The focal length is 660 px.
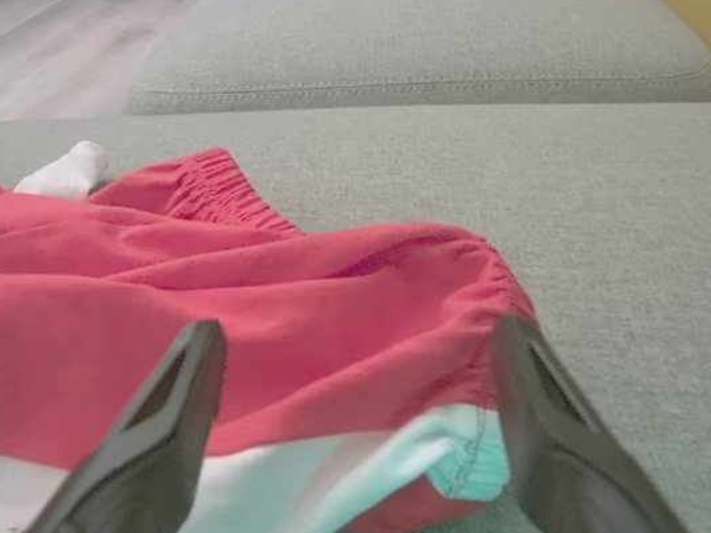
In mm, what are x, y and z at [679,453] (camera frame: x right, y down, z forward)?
(88, 51, 178)

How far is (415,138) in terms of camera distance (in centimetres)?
35.1

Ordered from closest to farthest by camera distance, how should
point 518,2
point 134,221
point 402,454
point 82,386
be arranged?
point 402,454 < point 82,386 < point 134,221 < point 518,2

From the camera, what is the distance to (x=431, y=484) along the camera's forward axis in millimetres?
148

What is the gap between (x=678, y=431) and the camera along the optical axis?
0.602ft

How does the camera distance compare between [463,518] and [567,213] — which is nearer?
[463,518]

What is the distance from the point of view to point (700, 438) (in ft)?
0.595

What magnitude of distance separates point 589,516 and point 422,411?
78mm

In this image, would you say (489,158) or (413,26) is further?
(413,26)

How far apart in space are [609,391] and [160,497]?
153 millimetres

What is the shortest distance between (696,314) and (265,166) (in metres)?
0.198

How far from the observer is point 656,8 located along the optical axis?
64.9 cm

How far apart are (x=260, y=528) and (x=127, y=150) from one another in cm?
26.6

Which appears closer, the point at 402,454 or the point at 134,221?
the point at 402,454

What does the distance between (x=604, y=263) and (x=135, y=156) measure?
237mm

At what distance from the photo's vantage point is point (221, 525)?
13.8 cm

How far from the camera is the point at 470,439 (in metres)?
0.145

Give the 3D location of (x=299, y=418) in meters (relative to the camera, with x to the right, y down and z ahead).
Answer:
(-0.012, 0.033, 0.142)

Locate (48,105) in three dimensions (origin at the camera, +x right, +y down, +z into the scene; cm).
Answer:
(-70.2, -36.9, 151.1)

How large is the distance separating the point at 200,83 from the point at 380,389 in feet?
1.648

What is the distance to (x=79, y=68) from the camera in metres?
1.718

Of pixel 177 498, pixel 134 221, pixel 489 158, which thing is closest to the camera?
pixel 177 498

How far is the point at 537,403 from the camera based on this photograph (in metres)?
0.085
